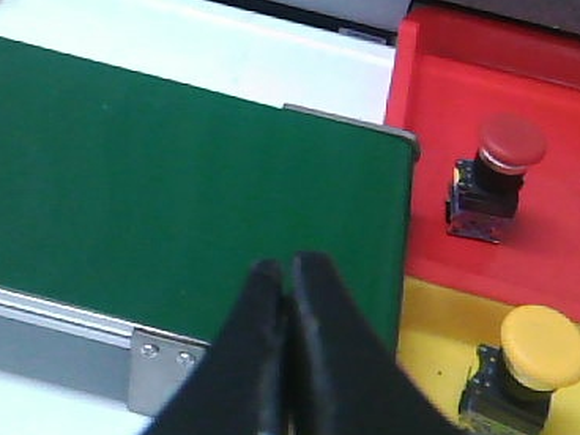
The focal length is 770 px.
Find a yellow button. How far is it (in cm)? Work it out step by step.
Location: (542, 344)
Edges: (543, 306), (543, 390)
Size in the image = 390 - 306 = 84 px
Real size ≈ 3.6 cm
Depth = focal length × real size / size in the image = 770 × 3.6 / 84 = 33.0 cm
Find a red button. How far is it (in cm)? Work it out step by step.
Location: (514, 141)
Edges: (481, 141), (546, 141)
Size in the image = 546 - 481 = 65 px
Real size ≈ 3.7 cm
Depth = focal length × real size / size in the image = 770 × 3.7 / 65 = 43.8 cm
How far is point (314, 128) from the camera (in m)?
0.423
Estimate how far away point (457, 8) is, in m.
0.580
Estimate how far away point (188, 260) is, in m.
0.347
